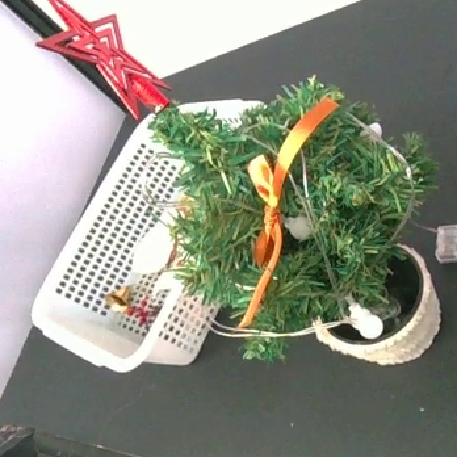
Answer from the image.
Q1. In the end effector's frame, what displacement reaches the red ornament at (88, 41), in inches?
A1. left 4.2, up 2.6, forward 9.1

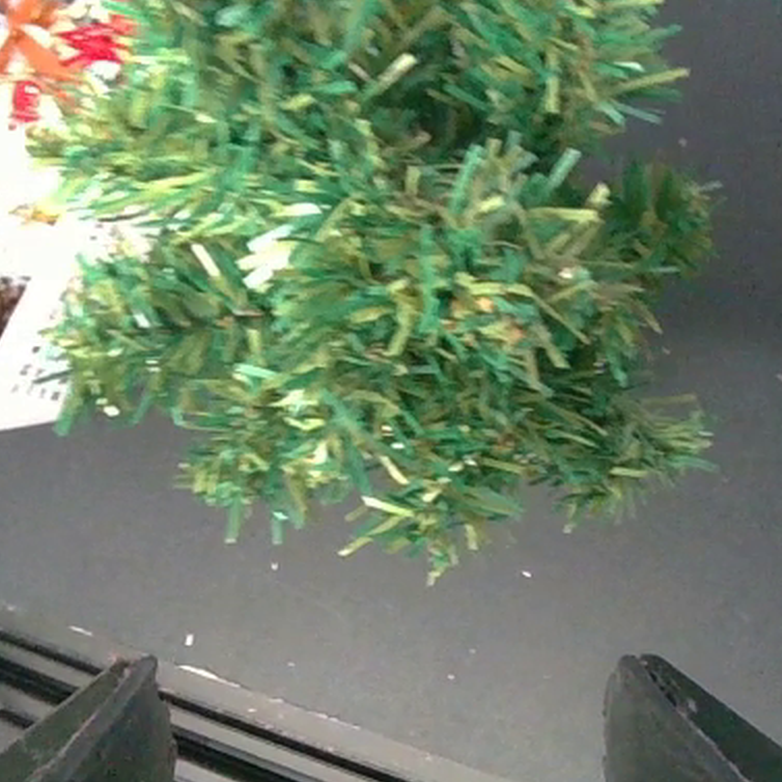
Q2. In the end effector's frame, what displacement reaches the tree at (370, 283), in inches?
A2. left 0.1, up 1.0, forward 3.3

